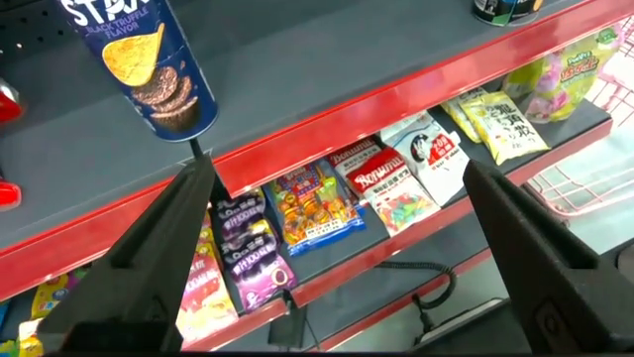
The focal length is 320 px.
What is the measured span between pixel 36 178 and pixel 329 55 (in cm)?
29.9

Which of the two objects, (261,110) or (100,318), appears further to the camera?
(261,110)

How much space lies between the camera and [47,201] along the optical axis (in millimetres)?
270

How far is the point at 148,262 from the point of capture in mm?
80

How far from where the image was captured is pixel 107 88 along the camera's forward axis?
350 mm

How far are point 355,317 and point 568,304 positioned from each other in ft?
3.16

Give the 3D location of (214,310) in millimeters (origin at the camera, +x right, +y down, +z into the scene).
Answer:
(-191, 233, 600)

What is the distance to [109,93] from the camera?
1.132 feet

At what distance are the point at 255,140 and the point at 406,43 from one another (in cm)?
19.3

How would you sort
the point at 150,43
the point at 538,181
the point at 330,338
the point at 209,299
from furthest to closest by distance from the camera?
the point at 538,181 > the point at 330,338 > the point at 209,299 > the point at 150,43

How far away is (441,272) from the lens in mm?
1017

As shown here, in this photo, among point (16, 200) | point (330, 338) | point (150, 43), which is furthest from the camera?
point (330, 338)

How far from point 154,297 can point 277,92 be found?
26.5 centimetres

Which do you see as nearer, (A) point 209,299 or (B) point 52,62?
(B) point 52,62

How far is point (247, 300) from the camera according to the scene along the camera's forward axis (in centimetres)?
60.6

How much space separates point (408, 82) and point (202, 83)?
18.9cm

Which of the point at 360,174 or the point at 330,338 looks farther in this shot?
the point at 330,338

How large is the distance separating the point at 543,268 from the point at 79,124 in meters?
0.39

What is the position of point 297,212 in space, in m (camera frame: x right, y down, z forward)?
(-0.041, 0.058, 0.669)

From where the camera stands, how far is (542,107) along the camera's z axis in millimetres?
762

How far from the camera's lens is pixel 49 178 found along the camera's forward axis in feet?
0.94

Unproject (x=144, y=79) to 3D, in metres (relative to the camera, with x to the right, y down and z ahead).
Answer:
(-0.128, -0.077, 0.239)

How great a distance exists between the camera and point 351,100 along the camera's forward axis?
0.30 m
